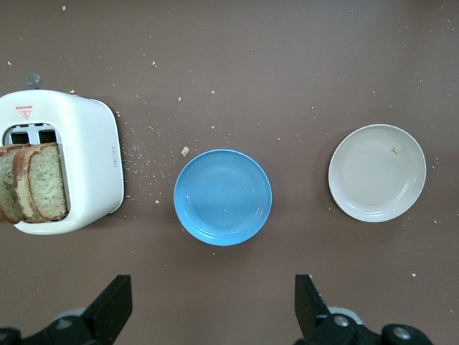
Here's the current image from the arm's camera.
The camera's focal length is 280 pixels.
Someone sees this photo reflected in a mirror. Which half, left or right, should they look at to find the white toaster? Answer: right
After a horizontal flip of this frame, like a selfie preview, where would the white toaster appear: left or right? Answer: right
